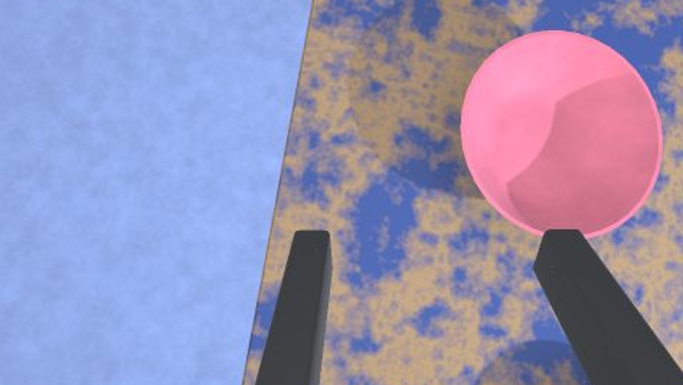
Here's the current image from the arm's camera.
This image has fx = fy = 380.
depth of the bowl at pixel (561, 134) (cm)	28
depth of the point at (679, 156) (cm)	29
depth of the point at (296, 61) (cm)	125
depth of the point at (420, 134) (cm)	28
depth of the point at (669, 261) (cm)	28
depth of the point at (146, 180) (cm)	119
